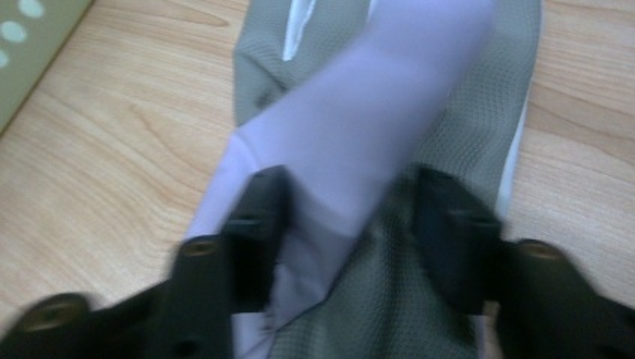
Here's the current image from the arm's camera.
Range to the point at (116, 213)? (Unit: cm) ~14.2 centimetres.
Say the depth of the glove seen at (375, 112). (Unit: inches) ~3.9 inches.
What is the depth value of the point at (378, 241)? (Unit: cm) ~9.7 centimetres.
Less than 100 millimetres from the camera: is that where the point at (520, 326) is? Yes.
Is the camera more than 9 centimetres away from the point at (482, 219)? No.
